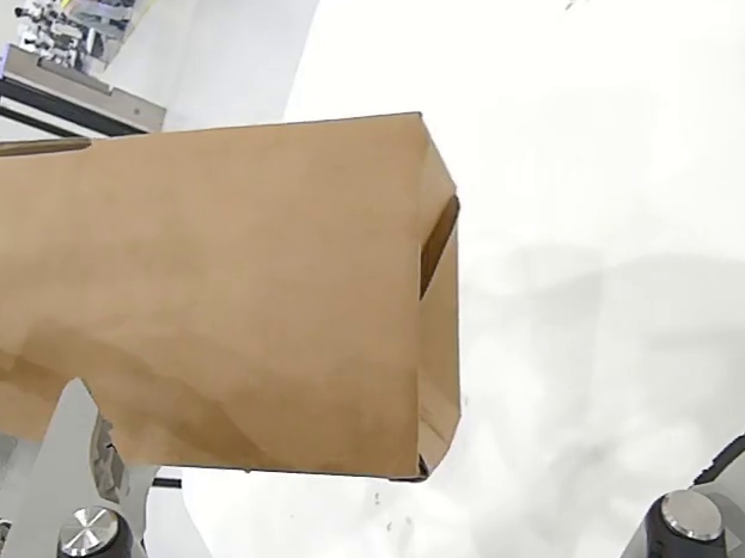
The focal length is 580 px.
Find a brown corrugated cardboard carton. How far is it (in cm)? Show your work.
Position in the image: (251, 298)
Edge pixels: (144, 135), (164, 462)
Apparent size = √((164 − 144)² + (462 − 135)²) = 328 px
Real size ≈ 7.7 cm
Distance = focal length × real size ÷ apparent size = 580 × 7.7 ÷ 328 = 13.6 cm
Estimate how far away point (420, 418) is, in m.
0.125
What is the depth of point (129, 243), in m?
0.135
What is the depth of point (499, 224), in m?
0.316
